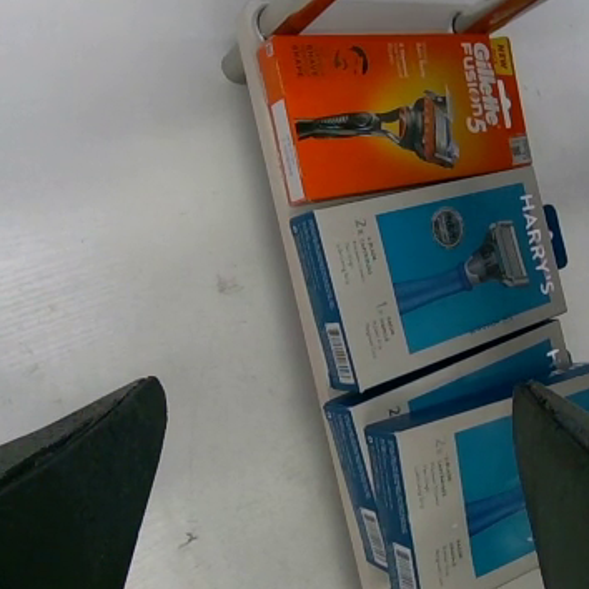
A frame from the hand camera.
- Please report the distance between the lens and the orange box @ <375, 113>.
[1] 179.0 cm
[2] 86.5 cm
[3] 370.4 cm
[4] 41.8 cm
- [4]
- The orange box @ <375, 113> — how wide is it in reality?
[1] 5.4 cm
[2] 9.9 cm
[3] 17.9 cm
[4] 3.0 cm
- [2]
- Estimate the distance between the camera and the light blue-and-white cardboard razor box @ <534, 355>.
[1] 46.9 cm
[2] 299.4 cm
[3] 161.3 cm
[4] 87.0 cm
- [1]
